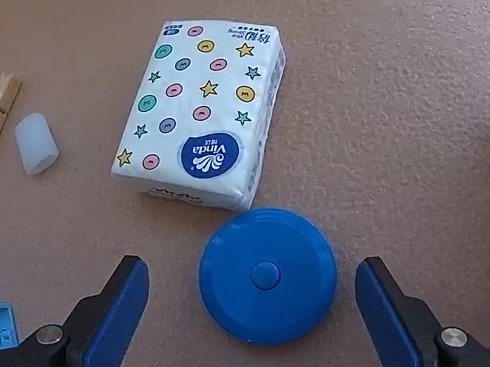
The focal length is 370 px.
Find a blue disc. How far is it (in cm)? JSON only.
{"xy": [266, 267], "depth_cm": 12.6}
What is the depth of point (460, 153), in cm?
13.9
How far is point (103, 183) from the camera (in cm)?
16.3
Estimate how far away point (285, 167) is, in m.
0.15
